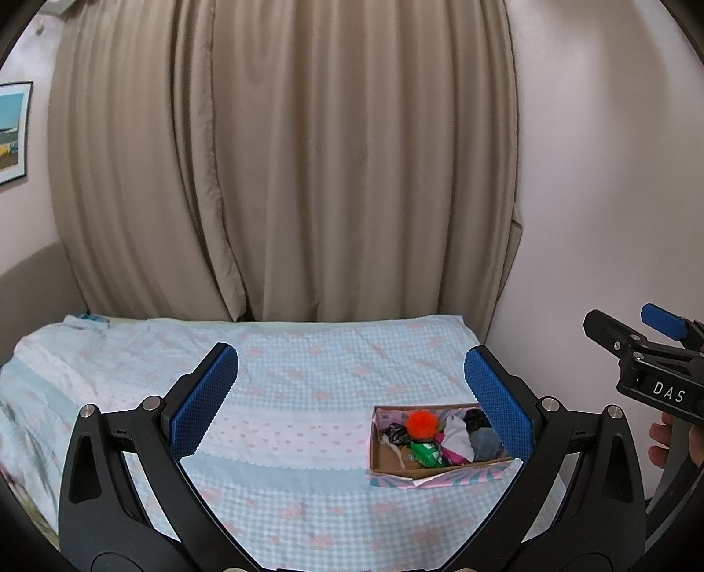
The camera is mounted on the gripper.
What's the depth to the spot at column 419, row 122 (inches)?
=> The camera is 30.6 inches from the spot at column 419, row 122.
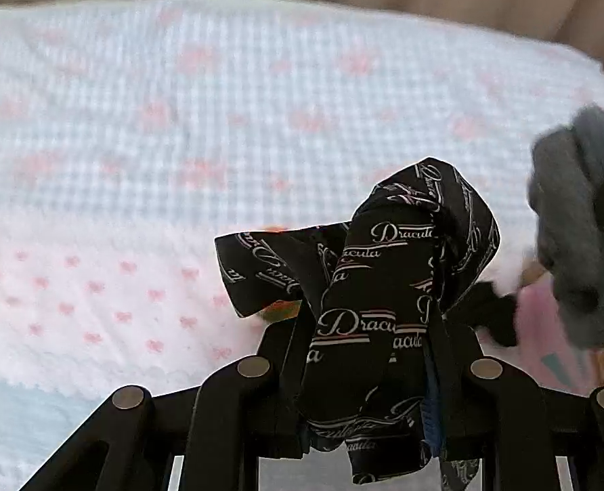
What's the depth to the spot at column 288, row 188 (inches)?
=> The camera is 16.9 inches from the spot at column 288, row 188.
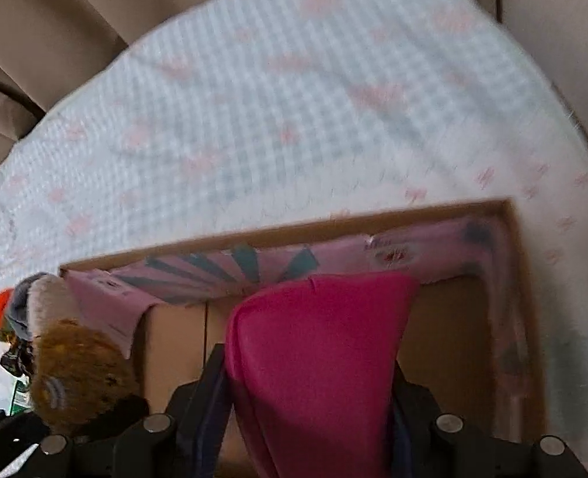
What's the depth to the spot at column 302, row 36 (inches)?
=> The camera is 14.1 inches from the spot at column 302, row 36.
